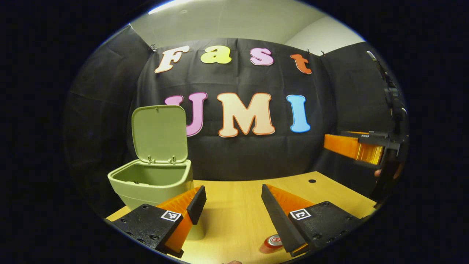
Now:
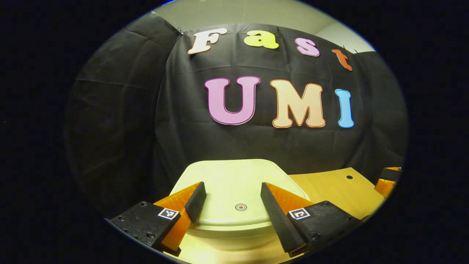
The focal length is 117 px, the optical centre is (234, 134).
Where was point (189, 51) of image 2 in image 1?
[155, 70]
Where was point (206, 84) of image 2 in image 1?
[165, 101]
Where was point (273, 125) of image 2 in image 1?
[219, 135]
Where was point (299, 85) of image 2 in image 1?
[246, 96]
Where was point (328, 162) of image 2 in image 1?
[286, 168]
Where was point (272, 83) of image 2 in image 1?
[219, 96]
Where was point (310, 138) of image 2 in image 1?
[260, 145]
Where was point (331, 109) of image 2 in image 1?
[282, 115]
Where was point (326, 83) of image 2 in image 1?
[277, 90]
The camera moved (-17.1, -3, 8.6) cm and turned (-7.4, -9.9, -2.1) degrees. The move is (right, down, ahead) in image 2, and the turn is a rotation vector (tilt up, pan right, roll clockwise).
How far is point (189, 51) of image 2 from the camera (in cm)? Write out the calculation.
Same point in image 1: (155, 70)
Lens distortion: too large to triangulate
Estimated depth ≈ 55.9 cm
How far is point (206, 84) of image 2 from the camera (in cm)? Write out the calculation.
Same point in image 1: (165, 101)
Lens distortion: too large to triangulate
Estimated depth ≈ 59.2 cm
